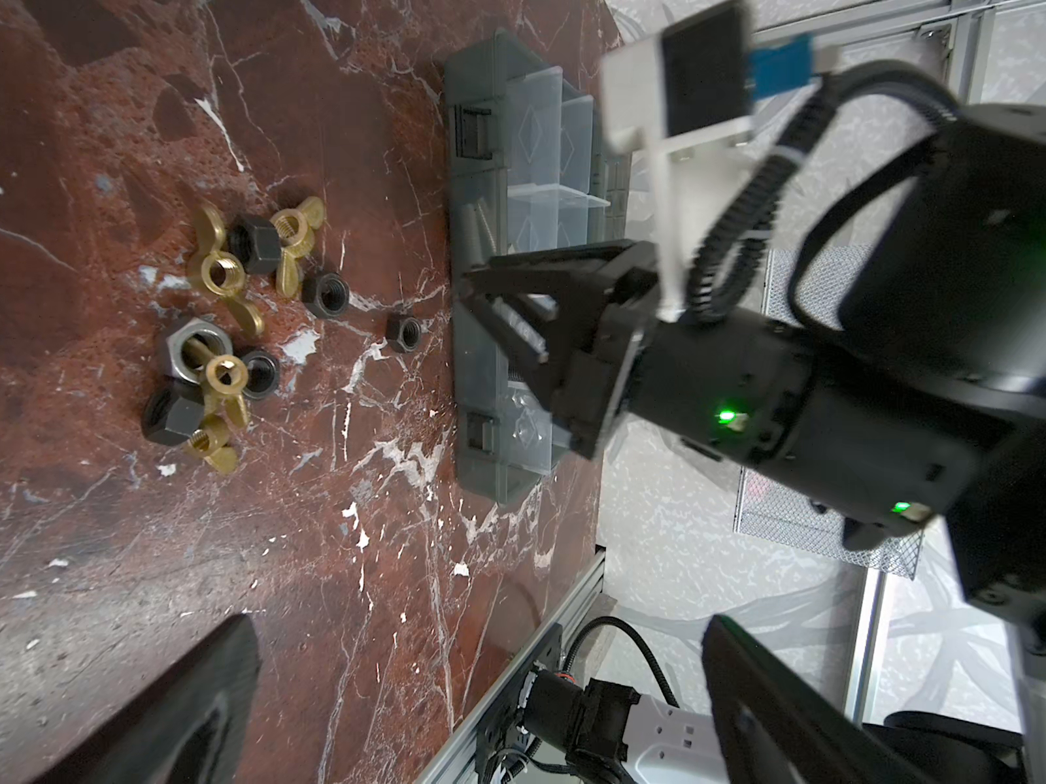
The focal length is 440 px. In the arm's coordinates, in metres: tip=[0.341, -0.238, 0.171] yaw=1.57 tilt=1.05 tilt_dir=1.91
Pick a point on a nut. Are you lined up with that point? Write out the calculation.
Nut: pixel (174, 406)
Spot straight below the gripper: (148, 490)
Gap right in the picture: about 0.004 m
Gap up in the picture: about 0.033 m
Picture right, in the arm's axes = (cos(yaw), sin(yaw)) = (cos(1.57), sin(1.57)) = (0.001, 1.000)
Picture up, in the arm's axes = (-sin(yaw), cos(yaw)) = (-1.000, 0.001)
Move = gap right * picture right + gap up * picture up = 0.004 * (0.001, 1.000) + 0.033 * (-1.000, 0.001) = (-0.033, 0.004) m
Goal = tip + move = (0.341, -0.238) + (-0.033, 0.004) = (0.308, -0.234) m
Distance to move = sqrt((-0.033)^2 + 0.004^2) = 0.033 m
Lined up (within 0.02 m)? 0.033 >= 0.02, so no
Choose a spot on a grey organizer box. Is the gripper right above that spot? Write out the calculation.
Grey organizer box: pixel (536, 191)
Spot straight below the gripper: (148, 490)
Gap right in the picture: about 0.250 m
Gap up in the picture: about 0.146 m
Picture right, in the arm's axes = (cos(yaw), sin(yaw)) = (cos(1.57), sin(1.57)) = (0.001, 1.000)
Picture up, in the arm's axes = (-sin(yaw), cos(yaw)) = (-1.000, 0.001)
Move = gap right * picture right + gap up * picture up = 0.250 * (0.001, 1.000) + 0.146 * (-1.000, 0.001) = (-0.146, 0.250) m
Goal = tip + move = (0.341, -0.238) + (-0.146, 0.250) = (0.195, 0.012) m
Distance to move = sqrt((-0.146)^2 + 0.250^2) = 0.290 m
Lined up (within 0.02 m)? 0.290 >= 0.02, so no
